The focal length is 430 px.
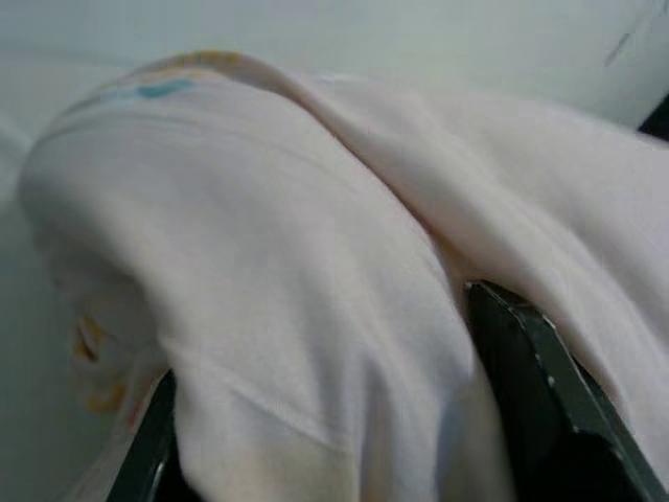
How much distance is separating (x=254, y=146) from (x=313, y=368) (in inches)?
2.26

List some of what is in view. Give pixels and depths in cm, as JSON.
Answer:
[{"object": "pillow", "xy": [314, 314], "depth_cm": 7.6}]

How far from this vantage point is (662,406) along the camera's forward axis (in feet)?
0.283

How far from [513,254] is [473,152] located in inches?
1.64

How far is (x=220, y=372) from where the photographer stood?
67mm

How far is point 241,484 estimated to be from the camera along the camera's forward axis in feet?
0.205

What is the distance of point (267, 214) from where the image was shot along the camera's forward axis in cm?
8.8

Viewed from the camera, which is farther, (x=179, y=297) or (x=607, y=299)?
(x=607, y=299)

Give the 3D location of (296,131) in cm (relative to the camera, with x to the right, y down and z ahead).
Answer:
(-1.0, -3.2, 11.2)

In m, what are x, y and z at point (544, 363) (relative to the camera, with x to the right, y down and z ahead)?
(0.035, 0.019, 0.071)

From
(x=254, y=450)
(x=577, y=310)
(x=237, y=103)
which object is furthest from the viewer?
(x=237, y=103)

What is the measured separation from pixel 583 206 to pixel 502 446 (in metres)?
0.069

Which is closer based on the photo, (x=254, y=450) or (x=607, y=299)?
(x=254, y=450)

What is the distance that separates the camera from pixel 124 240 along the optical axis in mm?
79

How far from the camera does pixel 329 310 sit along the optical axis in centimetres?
7.7

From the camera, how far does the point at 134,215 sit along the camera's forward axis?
0.276ft

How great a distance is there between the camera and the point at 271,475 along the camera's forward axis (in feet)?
0.210

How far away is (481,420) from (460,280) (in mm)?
33
